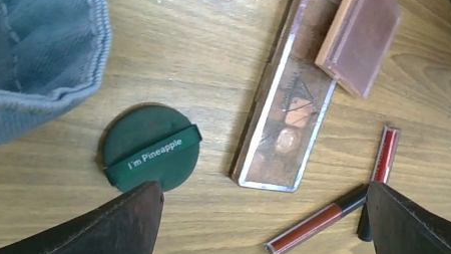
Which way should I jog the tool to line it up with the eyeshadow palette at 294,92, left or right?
right
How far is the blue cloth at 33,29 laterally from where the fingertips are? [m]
left by 0.069
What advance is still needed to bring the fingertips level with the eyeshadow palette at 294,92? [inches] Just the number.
3.9
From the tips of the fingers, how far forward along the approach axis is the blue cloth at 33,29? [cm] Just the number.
2.1
